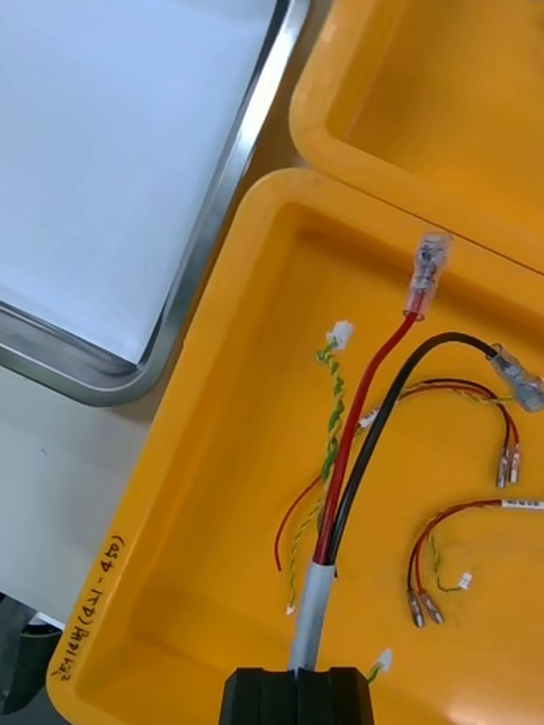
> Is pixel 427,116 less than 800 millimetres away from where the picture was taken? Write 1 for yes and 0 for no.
1
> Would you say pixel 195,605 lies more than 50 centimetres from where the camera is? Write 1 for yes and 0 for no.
0
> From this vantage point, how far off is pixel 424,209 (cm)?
26 centimetres from the camera.
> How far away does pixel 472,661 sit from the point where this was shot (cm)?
I'd estimate 35 centimetres.
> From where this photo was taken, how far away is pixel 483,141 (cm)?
Approximately 31 centimetres.
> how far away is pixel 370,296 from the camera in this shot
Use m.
Looks like 0.33 metres.
